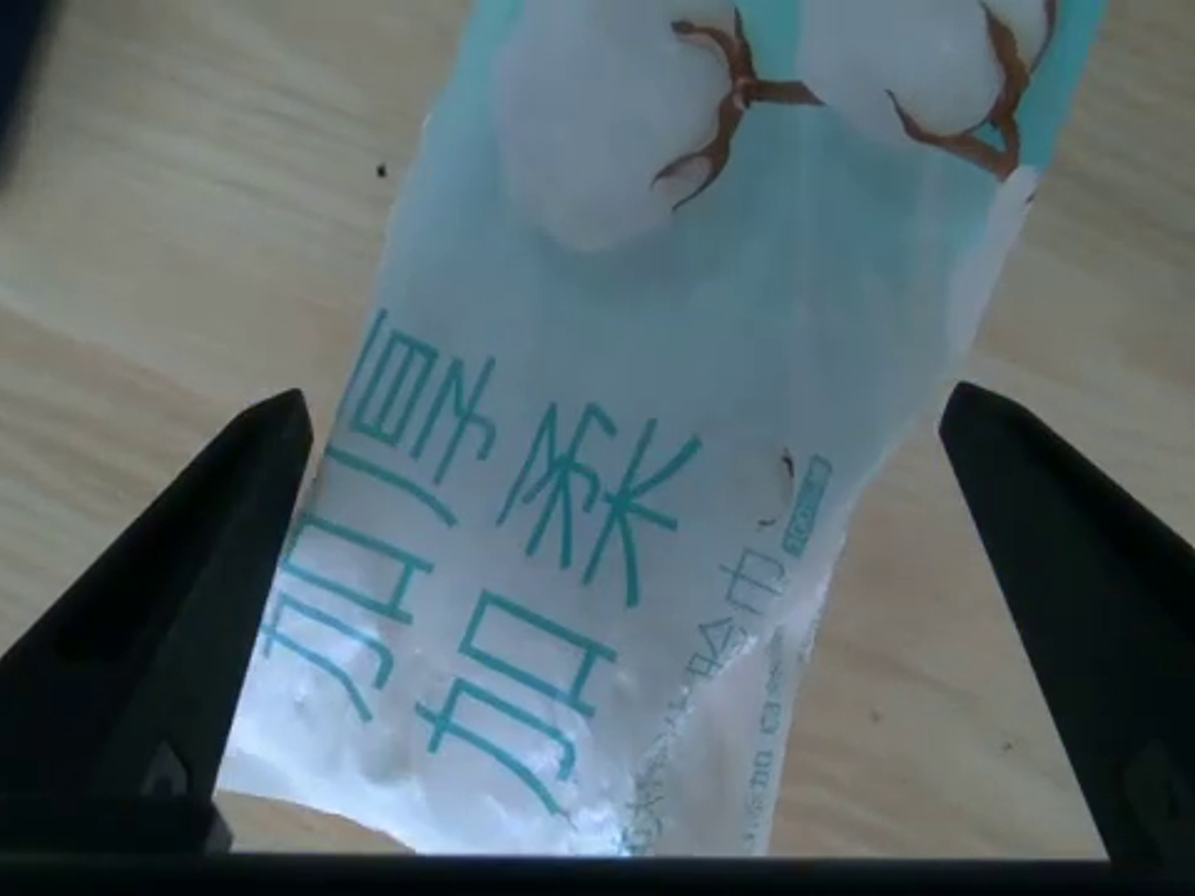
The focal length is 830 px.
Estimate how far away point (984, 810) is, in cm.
16.7
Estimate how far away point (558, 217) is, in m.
0.126
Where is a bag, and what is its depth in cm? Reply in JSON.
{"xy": [715, 197], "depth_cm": 12.6}
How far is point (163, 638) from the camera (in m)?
0.077
